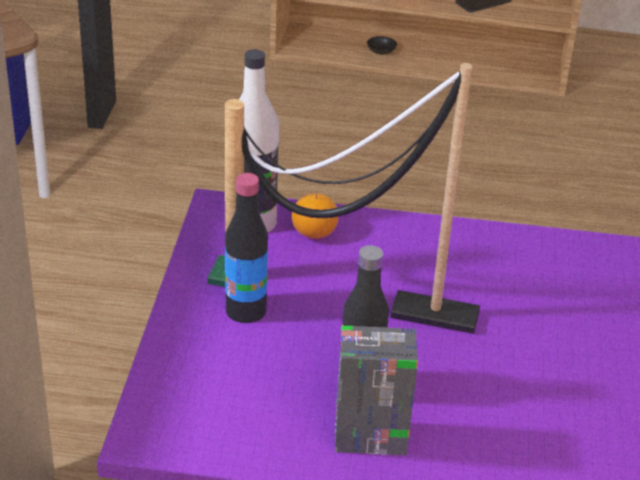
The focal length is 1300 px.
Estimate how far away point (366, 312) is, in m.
1.661
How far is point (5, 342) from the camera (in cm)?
220.0
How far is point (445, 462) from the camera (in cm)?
166.8
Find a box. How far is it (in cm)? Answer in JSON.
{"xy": [375, 390], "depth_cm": 160.5}
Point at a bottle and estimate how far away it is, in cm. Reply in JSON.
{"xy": [246, 256], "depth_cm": 179.2}
